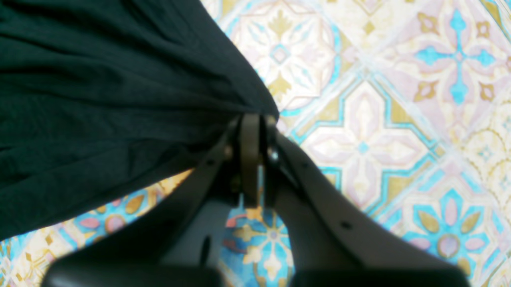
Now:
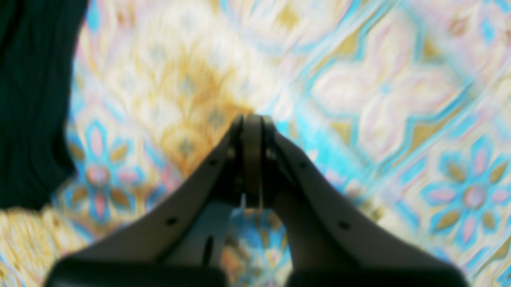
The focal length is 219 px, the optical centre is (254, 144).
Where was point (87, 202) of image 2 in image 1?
hidden
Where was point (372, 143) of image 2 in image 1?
[354, 193]
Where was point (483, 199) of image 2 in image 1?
[456, 248]
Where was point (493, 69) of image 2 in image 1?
[456, 132]
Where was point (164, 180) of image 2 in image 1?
hidden
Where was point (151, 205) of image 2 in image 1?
hidden
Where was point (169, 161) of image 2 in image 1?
hidden
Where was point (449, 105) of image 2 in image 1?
[419, 161]
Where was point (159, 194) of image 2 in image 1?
hidden
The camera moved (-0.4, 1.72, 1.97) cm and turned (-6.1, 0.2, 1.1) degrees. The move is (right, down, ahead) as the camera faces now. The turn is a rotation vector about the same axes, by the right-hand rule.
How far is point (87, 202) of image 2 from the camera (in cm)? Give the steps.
Match in image 1: hidden, so can't triangulate
Estimated depth ≈ 15.2 cm
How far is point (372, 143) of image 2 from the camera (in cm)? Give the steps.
Match in image 1: (354, 193)
Lens distortion: small
Without the rotation = (354, 193) rotated by (6.1, -0.2, -1.1) degrees = (352, 167)
Disparity in y = 167 - 143 = 24 px
Pixels from centre = 167 - 144 = 23 px
Depth = (focal length × move down - pixels from centre × move ahead) / disparity = (219 × 1.72 - 23 × 1.97) / 24 = (376.68 - 45.31) / 24 = 331.37 / 24 = 13.8 cm
